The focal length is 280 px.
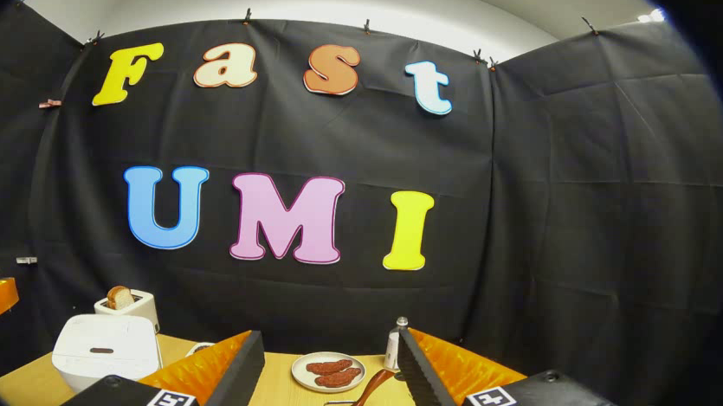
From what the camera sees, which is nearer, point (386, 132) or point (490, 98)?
point (386, 132)

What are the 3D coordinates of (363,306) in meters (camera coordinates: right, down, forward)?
(0.012, 0.397, 0.892)

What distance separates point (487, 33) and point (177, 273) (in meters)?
2.073

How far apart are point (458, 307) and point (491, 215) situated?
43.6cm

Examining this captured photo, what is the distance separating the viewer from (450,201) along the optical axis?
3.307 ft

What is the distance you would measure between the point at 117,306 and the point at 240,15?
4.481 feet

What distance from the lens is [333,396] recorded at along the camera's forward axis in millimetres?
518

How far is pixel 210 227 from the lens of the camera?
794 millimetres

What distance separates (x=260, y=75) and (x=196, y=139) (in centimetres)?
34.8

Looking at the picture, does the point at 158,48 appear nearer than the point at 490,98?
Yes

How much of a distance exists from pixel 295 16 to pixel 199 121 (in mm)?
753

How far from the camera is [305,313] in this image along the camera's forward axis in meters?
0.845

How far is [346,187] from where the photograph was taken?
2.998 ft

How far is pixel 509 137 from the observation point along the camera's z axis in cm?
102.5

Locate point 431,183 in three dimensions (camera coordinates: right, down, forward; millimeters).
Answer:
(258, -79, 997)

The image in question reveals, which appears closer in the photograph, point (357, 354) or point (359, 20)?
point (357, 354)

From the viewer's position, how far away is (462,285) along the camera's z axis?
39.06 inches

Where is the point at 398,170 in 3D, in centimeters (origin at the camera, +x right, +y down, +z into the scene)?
(13.2, -13.1, 96.8)

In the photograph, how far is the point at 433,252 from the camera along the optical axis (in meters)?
0.969

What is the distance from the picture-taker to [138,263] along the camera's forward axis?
2.246 feet

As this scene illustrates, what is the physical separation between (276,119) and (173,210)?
1.611 feet
